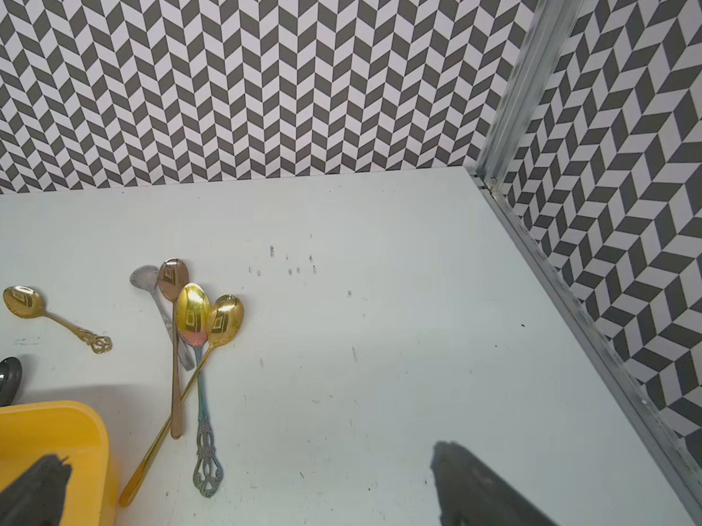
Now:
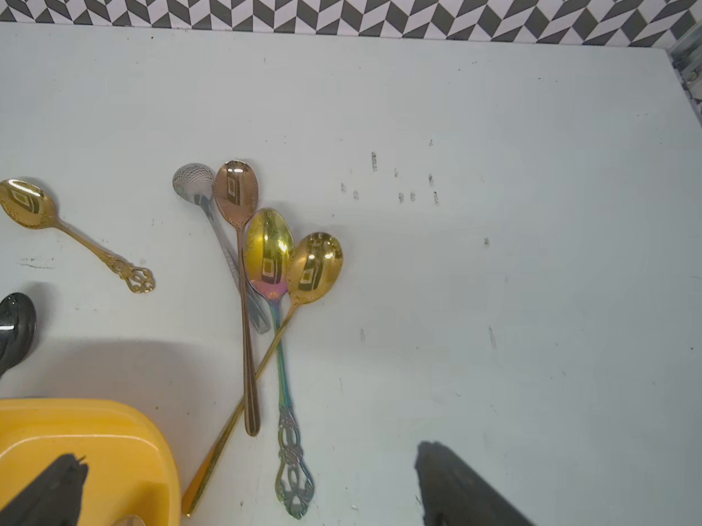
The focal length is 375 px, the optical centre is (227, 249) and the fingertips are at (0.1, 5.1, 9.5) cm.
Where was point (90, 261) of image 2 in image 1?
[66, 336]
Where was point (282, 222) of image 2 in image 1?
[202, 291]
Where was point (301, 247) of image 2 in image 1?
[215, 305]
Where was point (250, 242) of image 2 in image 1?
[179, 304]
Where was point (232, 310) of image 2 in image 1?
[167, 357]
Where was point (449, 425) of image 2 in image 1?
[324, 418]
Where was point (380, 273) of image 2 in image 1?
[275, 321]
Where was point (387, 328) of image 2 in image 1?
[279, 356]
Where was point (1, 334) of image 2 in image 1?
out of view
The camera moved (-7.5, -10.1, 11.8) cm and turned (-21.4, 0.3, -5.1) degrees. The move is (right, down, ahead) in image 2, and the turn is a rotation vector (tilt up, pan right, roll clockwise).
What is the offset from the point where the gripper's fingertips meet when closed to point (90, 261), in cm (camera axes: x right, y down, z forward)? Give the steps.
In image 1: (66, 336)
Lens distortion: small, but non-square pixels can throw off triangulation
Estimated depth ≈ 33.2 cm
Right of the camera = (x - centre x) · depth / focal length = (90 - 227) · 33.2 / 375 = -12.1 cm
Down from the camera = (y - centre y) · depth / focal length = (261 - 249) · 33.2 / 375 = 1.1 cm
Offset = (right, down, depth) - fingertips = (-12.1, 1.1, 33.2) - (0.1, 5.1, 9.5) = (-12.2, -4.0, 23.7) cm
Between the fingers? no
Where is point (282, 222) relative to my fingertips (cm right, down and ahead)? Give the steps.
In image 1: (202, 291)
Lens distortion: small
Without the rotation = (202, 291) rotated by (21.4, -0.3, 5.1) degrees = (202, 146)
Disparity in x = 202 - 282 = -80 px
Pixels from centre = 202 - 227 = -25 px
Depth = (focal length · move right - pixels from centre · move ahead) / disparity = (375 · (-7.5) - (-25) · 11.8) / (-80) = (-2812.5 - (-295)) / (-80) = -2517.5 / (-80) = 31.5 cm
Right of the camera ≈ 4.6 cm
Down from the camera ≈ -2.1 cm
Offset = (right, down, depth) - fingertips = (4.6, -2.1, 31.5) - (0.1, 5.1, 9.5) = (4.5, -7.2, 22.0) cm
Between the fingers? no
